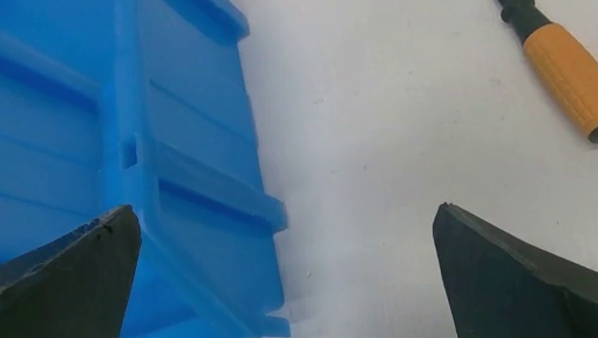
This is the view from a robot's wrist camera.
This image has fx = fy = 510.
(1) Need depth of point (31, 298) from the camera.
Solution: 8.8 centimetres
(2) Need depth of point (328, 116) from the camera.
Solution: 28.5 centimetres
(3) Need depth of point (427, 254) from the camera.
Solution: 23.6 centimetres
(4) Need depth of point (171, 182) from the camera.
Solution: 19.6 centimetres
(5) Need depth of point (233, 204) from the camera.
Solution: 23.6 centimetres
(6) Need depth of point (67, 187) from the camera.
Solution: 33.3 centimetres
